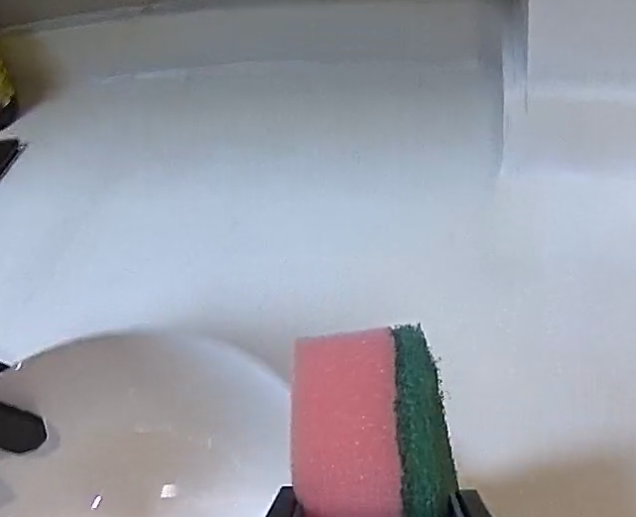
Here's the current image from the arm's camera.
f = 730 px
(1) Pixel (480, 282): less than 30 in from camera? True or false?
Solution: true
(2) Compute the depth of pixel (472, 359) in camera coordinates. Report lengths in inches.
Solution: 13.2 in
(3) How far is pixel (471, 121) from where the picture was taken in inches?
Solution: 19.0 in
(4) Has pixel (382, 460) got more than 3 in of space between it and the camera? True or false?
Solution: true
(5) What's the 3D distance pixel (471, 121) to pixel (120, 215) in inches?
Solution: 9.2 in
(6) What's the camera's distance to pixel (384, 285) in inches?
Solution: 14.9 in
